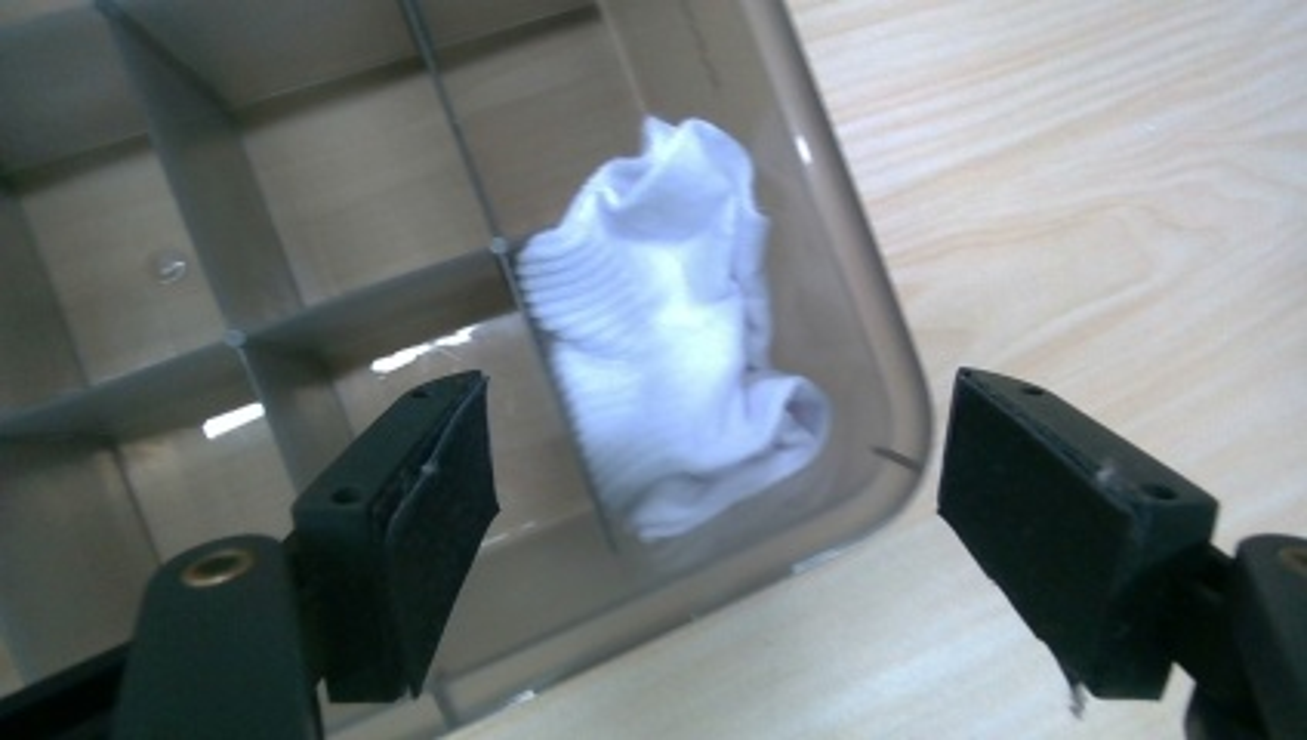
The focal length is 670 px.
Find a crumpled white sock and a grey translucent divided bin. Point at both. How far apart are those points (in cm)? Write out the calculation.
Crumpled white sock: pixel (679, 371), depth ≈ 15.1 cm
Grey translucent divided bin: pixel (864, 291), depth ≈ 12.8 cm
Difference in the image plane ≈ 3.8 cm
Depth difference = 15.1 − 12.8 = 2.3 cm
Straight-line distance = √(difference in the image plane² + depth difference²) = √(3.8² + 2.3²) = 4.4 cm
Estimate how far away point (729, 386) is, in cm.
15.0
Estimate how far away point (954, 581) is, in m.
0.214
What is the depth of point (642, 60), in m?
0.198
